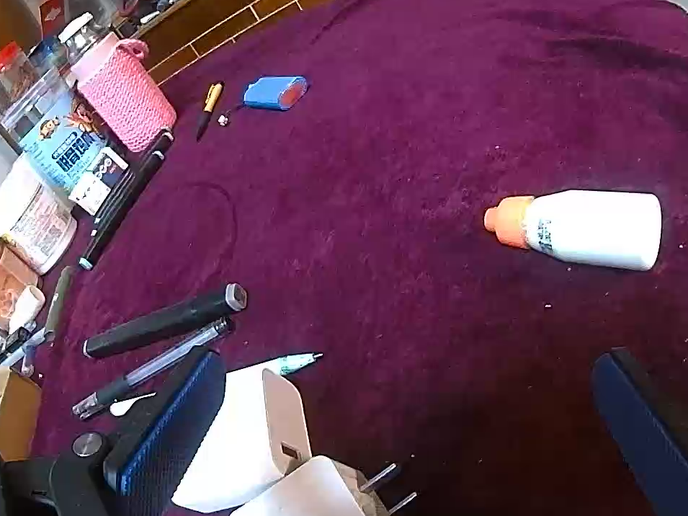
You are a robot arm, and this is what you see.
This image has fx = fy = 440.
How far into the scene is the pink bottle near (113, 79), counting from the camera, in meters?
0.396 m
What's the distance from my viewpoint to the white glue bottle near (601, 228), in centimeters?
14.5 cm
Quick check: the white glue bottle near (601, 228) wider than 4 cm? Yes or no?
no
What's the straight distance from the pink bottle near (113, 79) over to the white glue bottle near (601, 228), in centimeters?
49.6 cm
